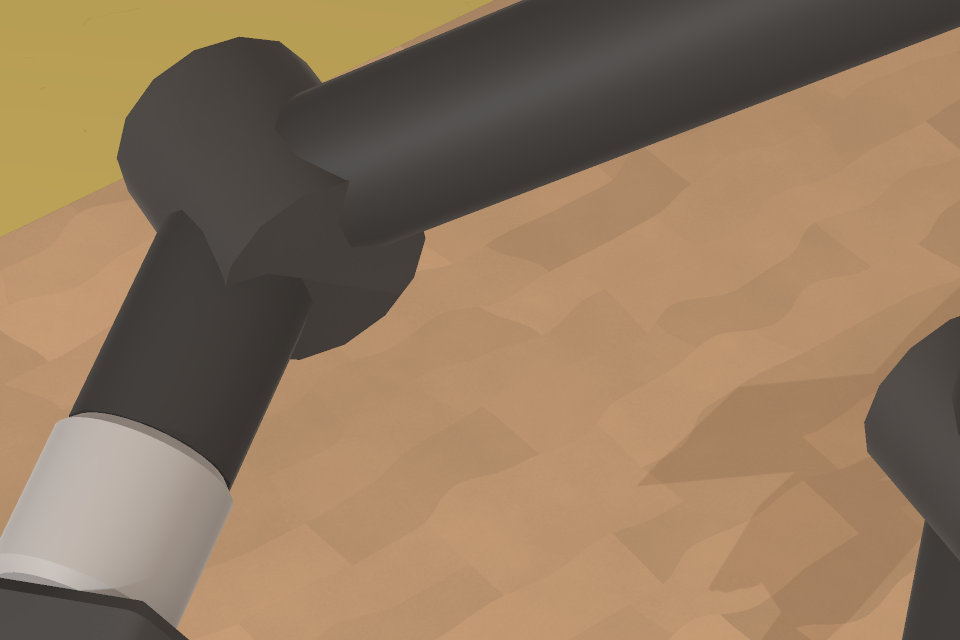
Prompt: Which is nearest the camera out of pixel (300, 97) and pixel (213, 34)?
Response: pixel (300, 97)

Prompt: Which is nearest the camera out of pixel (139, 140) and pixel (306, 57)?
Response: pixel (139, 140)

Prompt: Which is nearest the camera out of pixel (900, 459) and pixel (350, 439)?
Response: pixel (900, 459)

